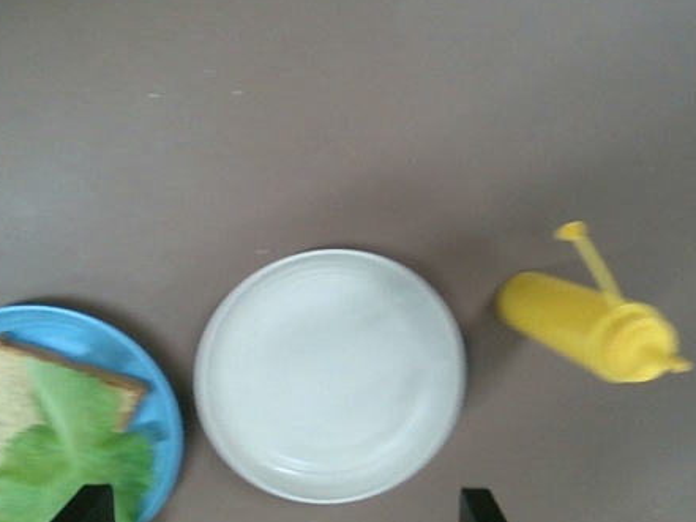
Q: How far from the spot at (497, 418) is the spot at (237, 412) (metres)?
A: Roughly 0.212 m
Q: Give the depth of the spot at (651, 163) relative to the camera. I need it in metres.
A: Roughly 0.484 m
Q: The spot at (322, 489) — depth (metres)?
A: Roughly 0.472 m
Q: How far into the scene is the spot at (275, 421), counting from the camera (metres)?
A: Roughly 0.471 m
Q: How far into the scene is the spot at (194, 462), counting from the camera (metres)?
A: Roughly 0.474 m
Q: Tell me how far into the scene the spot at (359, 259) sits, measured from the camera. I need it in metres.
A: Roughly 0.447 m
